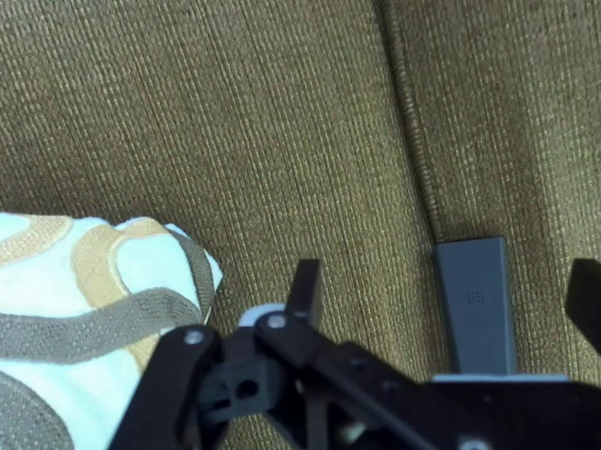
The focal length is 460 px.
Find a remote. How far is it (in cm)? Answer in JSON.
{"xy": [476, 306], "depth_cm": 30.1}
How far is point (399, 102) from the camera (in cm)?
30.0
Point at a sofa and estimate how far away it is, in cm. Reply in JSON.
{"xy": [277, 156], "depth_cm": 29.9}
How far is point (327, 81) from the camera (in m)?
0.294
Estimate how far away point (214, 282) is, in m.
0.295
